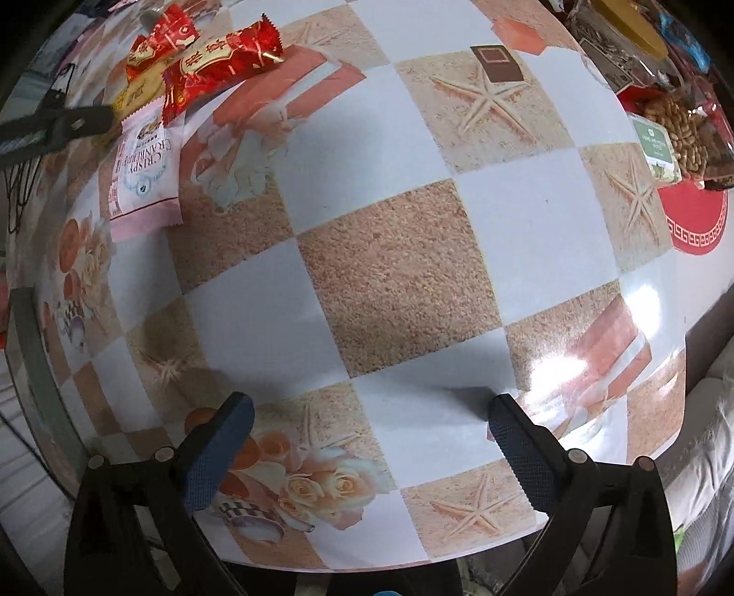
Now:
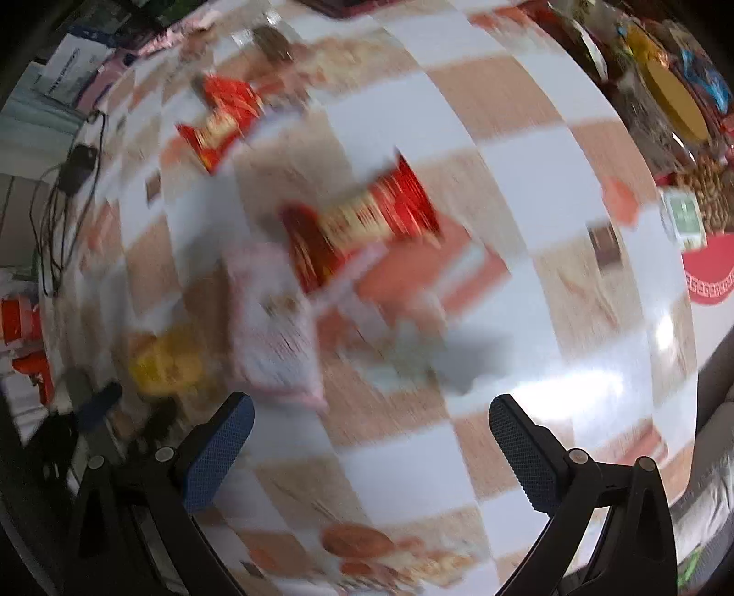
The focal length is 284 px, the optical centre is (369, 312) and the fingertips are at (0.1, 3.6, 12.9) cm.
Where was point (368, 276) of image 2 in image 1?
[224, 104]
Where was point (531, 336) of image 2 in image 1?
[396, 133]
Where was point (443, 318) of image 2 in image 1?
[288, 122]
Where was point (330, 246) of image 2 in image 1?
[183, 74]
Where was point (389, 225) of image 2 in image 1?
[233, 50]
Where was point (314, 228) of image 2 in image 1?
[177, 69]
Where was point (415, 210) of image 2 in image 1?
[264, 42]
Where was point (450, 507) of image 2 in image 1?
[316, 385]
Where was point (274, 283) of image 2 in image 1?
[151, 119]
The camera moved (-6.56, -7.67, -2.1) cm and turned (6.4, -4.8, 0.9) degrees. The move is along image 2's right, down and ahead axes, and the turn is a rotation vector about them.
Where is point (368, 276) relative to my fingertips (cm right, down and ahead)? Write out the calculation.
Match in image 1: (224, 104)
Lens distortion: too large to triangulate
Depth by eye ~ 14.2 cm
Right of the camera = (x - centre x) * depth / focal length = (368 - 369) * 14.2 / 284 = 0.0 cm
Down from the camera = (y - centre y) * depth / focal length = (276 - 312) * 14.2 / 284 = -1.8 cm
Offset = (right, down, depth) - fingertips = (0.0, -1.8, 14.2) - (0.1, 3.6, 12.9) = (-0.1, -5.4, 1.3) cm
Would the fingertips close on that exact spot? no
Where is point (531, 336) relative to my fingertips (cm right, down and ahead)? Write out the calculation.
Match in image 1: (396, 133)
Lens distortion: too large to triangulate
Depth by eye ~ 12.9 cm
Right of the camera ~ 8.4 cm
Down from the camera ~ 1.2 cm
Offset = (right, down, depth) - fingertips = (8.4, 1.2, 12.9) - (0.1, 3.6, 12.9) = (8.3, -2.4, 0.0) cm
Would the fingertips close on that exact spot? no
